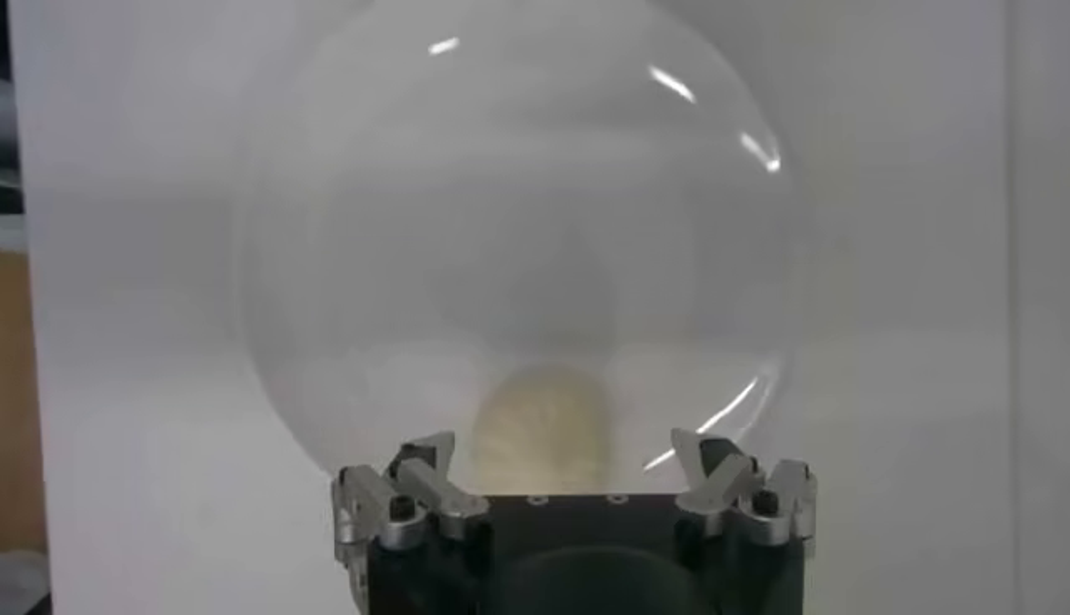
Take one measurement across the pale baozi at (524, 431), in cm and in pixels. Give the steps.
True size ≈ 8.2 cm
Opposite edges: (473, 431), (611, 431)
Size in pixels = 611 - 473 = 138 px
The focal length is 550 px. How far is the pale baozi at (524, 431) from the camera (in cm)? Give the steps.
Distance from the camera = focal length * true size / size in pixels = 550 * 8.2 / 138 = 32.7 cm
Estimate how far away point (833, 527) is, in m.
0.357
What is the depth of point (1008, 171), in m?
0.359
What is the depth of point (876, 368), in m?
0.355
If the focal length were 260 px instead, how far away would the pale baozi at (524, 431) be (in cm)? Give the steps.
Distance from the camera = focal length * true size / size in pixels = 260 * 8.2 / 138 = 15.4 cm
